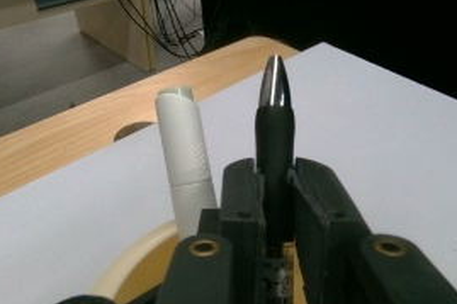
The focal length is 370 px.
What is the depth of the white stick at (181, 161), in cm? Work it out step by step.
Physical size ≈ 1.2 cm
Opposite edges: (165, 165), (208, 157)
Size in pixels = √((208 - 165)² + (165 - 157)²) = 44 px
Depth = focal length · physical size / size in pixels = 370 · 1.2 / 44 = 10.1 cm
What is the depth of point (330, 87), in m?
0.376
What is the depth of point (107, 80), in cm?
157.1
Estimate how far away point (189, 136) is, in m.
0.099
